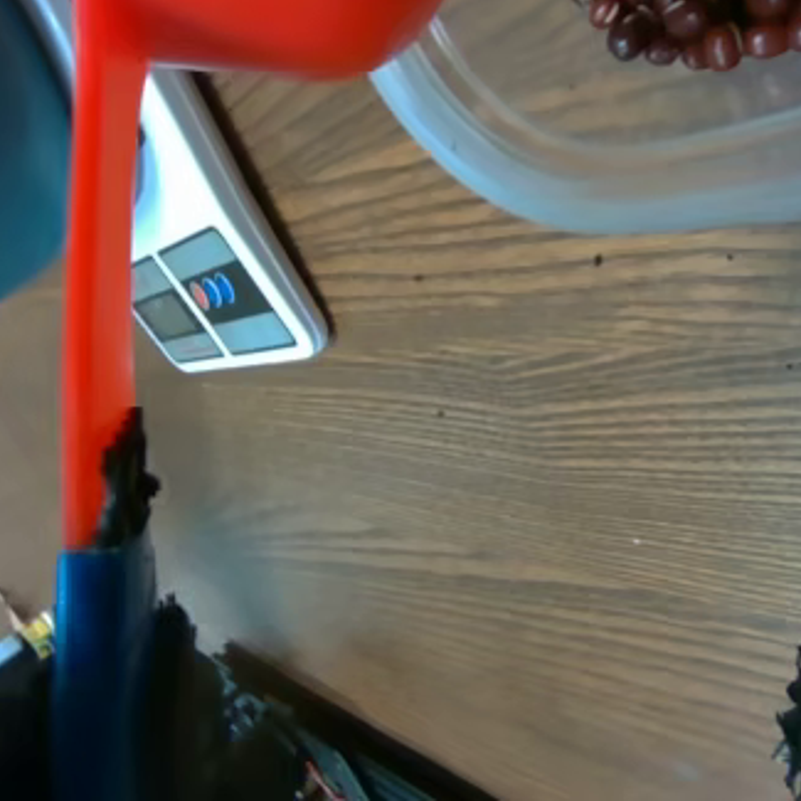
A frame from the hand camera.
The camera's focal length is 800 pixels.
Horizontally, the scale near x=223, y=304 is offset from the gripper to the left.
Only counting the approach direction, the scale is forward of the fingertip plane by 24.0 centimetres.
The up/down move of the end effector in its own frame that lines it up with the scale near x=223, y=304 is 4.9 centimetres down.
